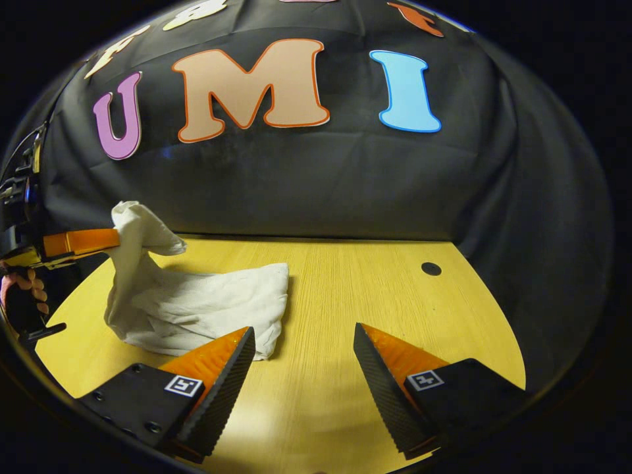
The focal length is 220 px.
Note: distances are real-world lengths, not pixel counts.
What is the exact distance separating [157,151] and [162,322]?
490mm

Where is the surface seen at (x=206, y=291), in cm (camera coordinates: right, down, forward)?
(-20.9, 11.8, 35.4)

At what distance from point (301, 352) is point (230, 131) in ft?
1.751

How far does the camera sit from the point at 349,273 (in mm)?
483

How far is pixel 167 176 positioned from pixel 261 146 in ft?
0.960

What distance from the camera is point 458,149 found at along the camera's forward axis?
421 mm

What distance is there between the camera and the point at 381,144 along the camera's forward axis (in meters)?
0.435

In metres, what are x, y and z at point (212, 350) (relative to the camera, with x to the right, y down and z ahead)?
(-0.061, 0.078, 0.099)

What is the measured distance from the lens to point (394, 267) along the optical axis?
0.501 meters

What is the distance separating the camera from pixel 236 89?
336 millimetres

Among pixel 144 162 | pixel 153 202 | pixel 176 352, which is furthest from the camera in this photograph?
pixel 153 202

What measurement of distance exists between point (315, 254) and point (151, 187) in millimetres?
544

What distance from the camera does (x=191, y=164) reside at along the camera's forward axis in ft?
1.480

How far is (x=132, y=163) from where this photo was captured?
0.414 m

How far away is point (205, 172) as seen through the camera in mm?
470

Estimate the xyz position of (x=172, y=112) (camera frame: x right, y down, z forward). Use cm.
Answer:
(-34.7, -35.8, 34.2)

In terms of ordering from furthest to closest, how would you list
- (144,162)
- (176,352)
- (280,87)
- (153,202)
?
1. (153,202)
2. (144,162)
3. (280,87)
4. (176,352)

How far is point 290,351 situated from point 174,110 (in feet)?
2.118

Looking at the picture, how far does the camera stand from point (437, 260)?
1.711ft

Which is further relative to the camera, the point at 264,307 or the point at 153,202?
the point at 153,202

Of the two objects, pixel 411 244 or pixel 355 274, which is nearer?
pixel 355 274

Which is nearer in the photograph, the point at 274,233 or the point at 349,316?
the point at 349,316
